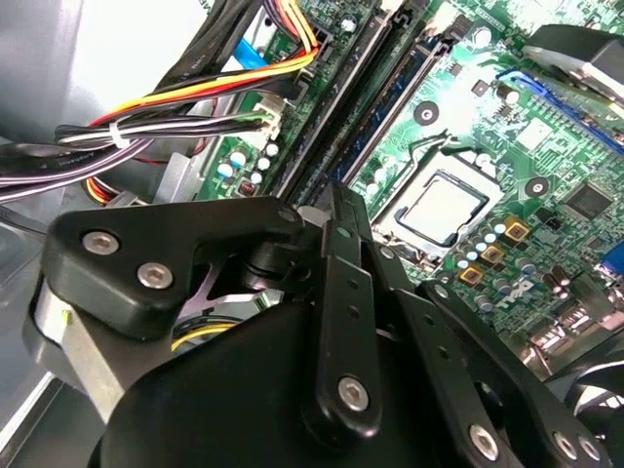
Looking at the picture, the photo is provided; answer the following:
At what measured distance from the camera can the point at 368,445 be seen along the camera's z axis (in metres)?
0.06

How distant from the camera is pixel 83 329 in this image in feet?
0.23

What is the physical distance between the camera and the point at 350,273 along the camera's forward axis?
99 mm

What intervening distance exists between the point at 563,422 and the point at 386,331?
44mm

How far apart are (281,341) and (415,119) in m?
0.15

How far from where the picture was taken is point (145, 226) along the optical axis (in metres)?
0.09

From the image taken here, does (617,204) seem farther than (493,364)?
Yes

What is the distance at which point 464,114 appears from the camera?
0.609 ft

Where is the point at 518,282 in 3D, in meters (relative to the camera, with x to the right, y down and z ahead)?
(0.129, 0.032, 0.239)

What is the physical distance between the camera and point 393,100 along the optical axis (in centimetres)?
16.6

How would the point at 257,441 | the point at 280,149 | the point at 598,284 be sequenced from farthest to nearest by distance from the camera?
the point at 598,284
the point at 280,149
the point at 257,441

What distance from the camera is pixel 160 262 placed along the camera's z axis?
0.08 meters

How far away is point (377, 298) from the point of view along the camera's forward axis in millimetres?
111

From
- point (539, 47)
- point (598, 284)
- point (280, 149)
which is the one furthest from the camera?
point (598, 284)

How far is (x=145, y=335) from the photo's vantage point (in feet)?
0.24

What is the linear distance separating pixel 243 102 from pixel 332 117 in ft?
0.14

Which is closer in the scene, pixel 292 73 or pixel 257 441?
pixel 257 441

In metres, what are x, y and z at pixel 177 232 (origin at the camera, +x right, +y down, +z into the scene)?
(-0.030, 0.000, 0.088)

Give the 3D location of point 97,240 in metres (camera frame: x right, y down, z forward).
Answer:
(-0.042, 0.002, 0.075)

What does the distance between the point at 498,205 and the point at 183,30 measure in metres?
0.19

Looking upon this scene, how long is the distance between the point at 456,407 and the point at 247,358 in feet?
0.13

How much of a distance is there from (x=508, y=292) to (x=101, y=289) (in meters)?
0.23
